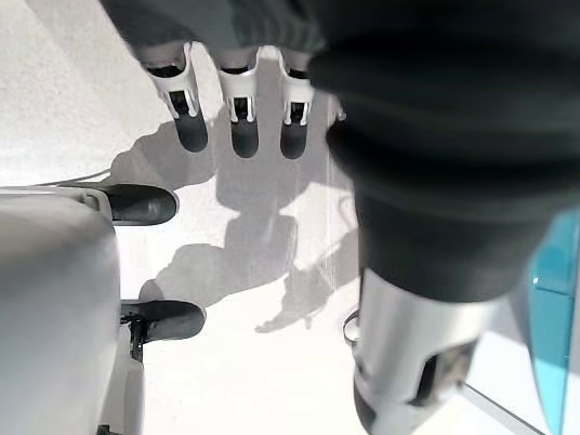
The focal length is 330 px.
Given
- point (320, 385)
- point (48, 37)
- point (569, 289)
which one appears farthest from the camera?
point (320, 385)

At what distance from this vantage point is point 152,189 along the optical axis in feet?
1.83

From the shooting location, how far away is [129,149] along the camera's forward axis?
0.56m

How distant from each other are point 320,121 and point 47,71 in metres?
0.47

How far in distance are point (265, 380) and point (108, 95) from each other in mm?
605

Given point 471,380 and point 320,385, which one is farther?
point 320,385

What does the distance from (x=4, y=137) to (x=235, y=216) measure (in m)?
0.38

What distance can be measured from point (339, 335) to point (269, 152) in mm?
422

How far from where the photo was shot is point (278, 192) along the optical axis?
2.161ft

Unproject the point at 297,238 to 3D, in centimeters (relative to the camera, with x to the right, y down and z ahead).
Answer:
(1.3, 4.4, 67.6)

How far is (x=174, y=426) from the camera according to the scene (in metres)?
0.60

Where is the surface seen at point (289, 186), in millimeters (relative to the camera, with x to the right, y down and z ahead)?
(-3, -60, 667)

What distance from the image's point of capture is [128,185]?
54.2 centimetres

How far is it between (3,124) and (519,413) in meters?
0.81

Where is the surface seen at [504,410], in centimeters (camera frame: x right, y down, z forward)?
(26.9, 24.4, 42.4)

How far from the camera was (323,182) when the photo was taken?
0.69 meters

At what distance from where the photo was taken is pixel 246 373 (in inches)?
25.46

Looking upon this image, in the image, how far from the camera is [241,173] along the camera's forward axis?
2.068ft

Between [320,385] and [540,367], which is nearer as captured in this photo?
[540,367]

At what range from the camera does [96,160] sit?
1.760 ft

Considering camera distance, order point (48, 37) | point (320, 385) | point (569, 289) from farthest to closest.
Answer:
point (320, 385) → point (48, 37) → point (569, 289)

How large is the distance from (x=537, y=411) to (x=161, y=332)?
52.9 centimetres
